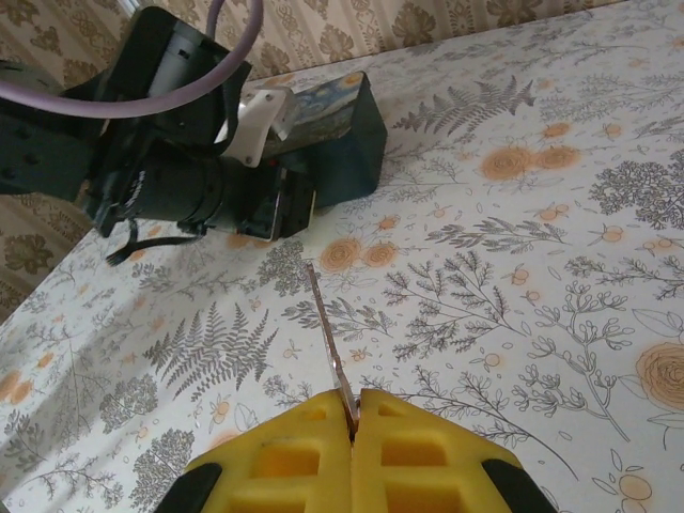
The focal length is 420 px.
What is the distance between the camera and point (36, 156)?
9.17 inches

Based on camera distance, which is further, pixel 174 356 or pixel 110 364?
pixel 110 364

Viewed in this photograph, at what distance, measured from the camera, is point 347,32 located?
655mm

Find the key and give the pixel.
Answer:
(329, 337)

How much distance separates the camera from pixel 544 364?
0.835 feet

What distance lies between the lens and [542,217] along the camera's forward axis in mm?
326

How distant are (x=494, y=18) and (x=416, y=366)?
1.599 feet

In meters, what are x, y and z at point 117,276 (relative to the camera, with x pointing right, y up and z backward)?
(-0.299, -0.027, -0.546)

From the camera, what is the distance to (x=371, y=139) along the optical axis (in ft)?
1.43

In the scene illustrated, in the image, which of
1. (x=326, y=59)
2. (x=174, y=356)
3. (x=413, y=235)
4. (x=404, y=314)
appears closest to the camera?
(x=404, y=314)

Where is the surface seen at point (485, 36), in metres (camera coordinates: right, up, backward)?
(0.188, 0.291, -0.550)

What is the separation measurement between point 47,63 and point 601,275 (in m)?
0.85

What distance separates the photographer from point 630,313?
25.3 centimetres

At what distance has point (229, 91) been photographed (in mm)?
280

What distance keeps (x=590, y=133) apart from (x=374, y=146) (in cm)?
20.1

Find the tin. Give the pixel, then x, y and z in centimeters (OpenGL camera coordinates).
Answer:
(337, 134), at (-0.7, 11.4, -39.1)

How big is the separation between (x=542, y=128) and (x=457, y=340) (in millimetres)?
232

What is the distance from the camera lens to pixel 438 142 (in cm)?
44.2

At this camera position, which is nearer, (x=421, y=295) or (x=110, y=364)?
(x=421, y=295)
